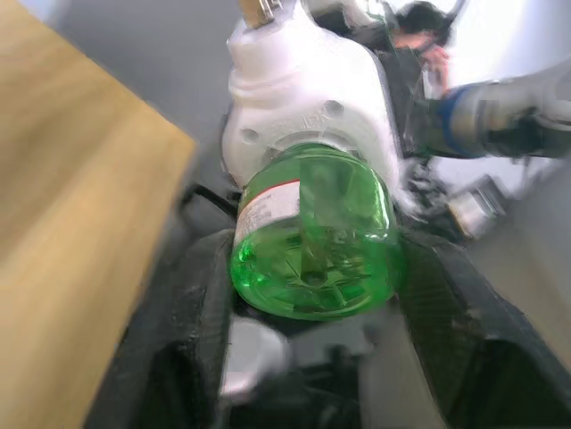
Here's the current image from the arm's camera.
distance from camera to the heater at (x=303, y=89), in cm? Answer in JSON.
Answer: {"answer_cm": 9.6}
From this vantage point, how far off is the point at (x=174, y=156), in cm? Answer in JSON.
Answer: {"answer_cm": 49.7}
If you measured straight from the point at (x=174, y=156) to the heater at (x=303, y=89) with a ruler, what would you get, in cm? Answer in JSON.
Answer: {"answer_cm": 43.3}
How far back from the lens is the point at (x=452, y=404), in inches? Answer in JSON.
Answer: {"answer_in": 2.6}
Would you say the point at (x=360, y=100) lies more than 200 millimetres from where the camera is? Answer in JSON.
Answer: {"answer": false}
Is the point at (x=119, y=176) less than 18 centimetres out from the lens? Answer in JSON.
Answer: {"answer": false}
